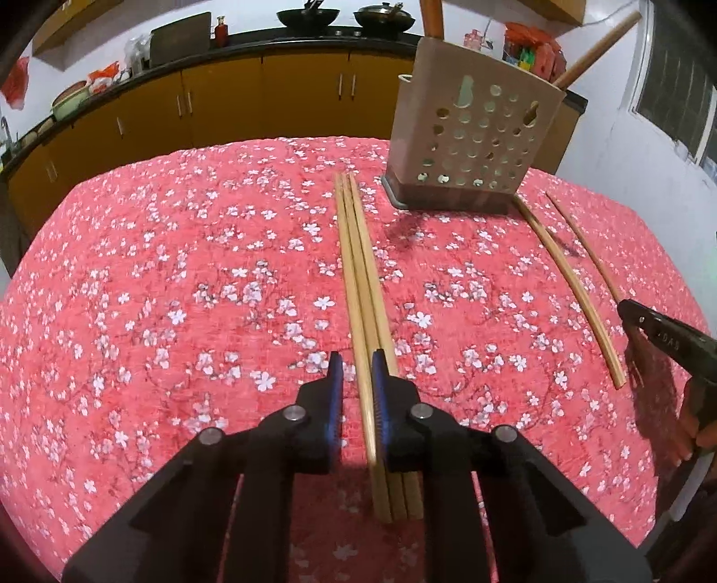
Prompt: Which of the desk at (134, 292) and the spot at pixel (297, 211) is at the greater distance from the camera?
Response: the spot at pixel (297, 211)

Prompt: From where the camera is, is the spot at pixel (132, 338) the more distant one compared to the perforated utensil holder at (471, 143)? (Y/N)
Response: N

Prompt: For the spot at pixel (258, 125) and the spot at pixel (152, 271), which is farther from the camera?
Response: the spot at pixel (258, 125)

Prompt: distance camera the spot at pixel (265, 347)
A rough figure will do.
Response: 14cm

